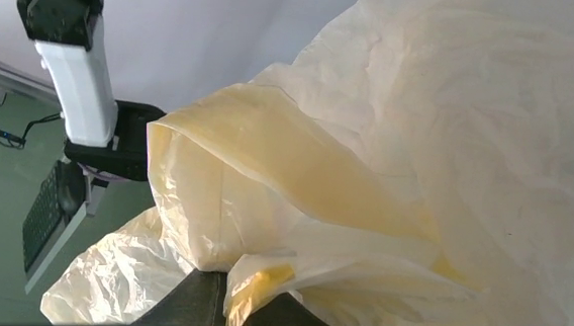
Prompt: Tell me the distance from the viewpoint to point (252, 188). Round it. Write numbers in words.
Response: Twelve centimetres

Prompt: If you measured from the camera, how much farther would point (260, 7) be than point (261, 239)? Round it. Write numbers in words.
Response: Sixty-eight centimetres

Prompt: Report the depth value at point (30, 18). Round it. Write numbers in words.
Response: Thirty-six centimetres

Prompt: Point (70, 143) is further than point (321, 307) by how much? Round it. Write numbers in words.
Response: Forty-one centimetres

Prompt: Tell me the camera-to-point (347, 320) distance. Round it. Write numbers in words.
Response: Eleven centimetres

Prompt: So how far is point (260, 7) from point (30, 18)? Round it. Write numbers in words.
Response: Forty-nine centimetres

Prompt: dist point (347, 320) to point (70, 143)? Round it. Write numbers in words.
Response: Fifty centimetres

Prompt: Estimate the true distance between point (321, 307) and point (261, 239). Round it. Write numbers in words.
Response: Two centimetres

